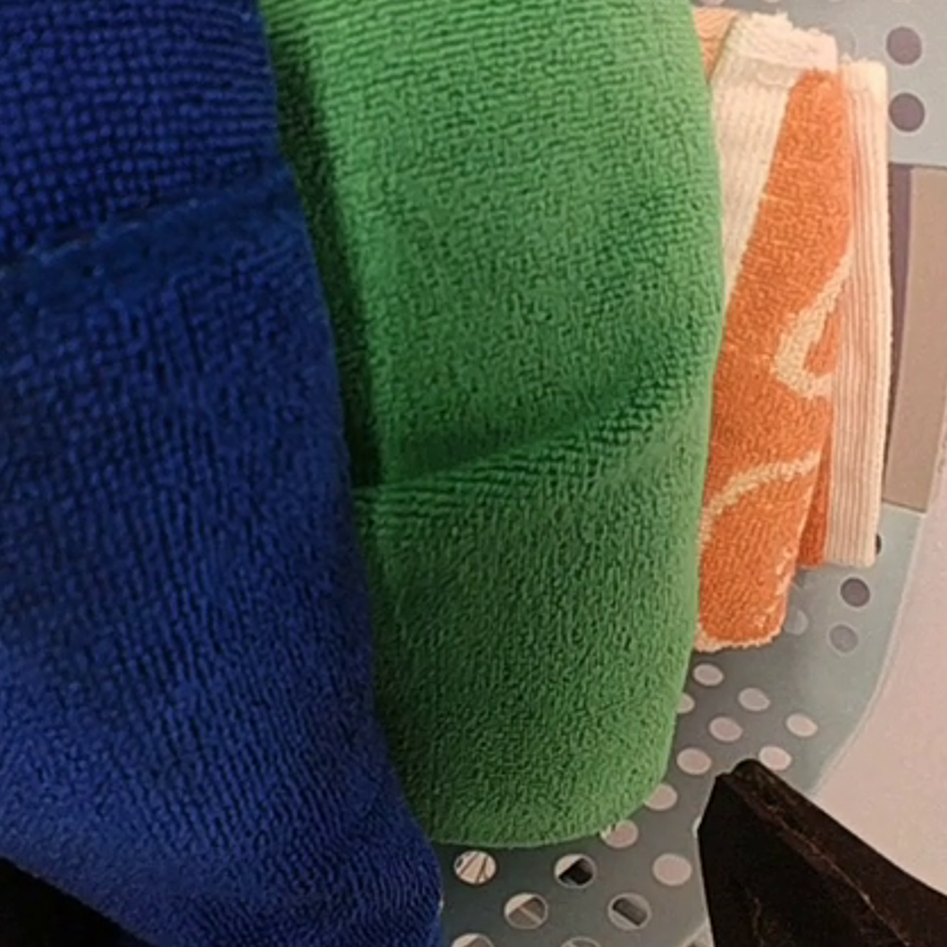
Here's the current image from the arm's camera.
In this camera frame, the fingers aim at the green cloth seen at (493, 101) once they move up.
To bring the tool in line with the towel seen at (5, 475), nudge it left.
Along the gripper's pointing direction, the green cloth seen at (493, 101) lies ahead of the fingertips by 0.02 meters.
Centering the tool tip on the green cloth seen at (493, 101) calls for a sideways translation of 0.01 meters right.
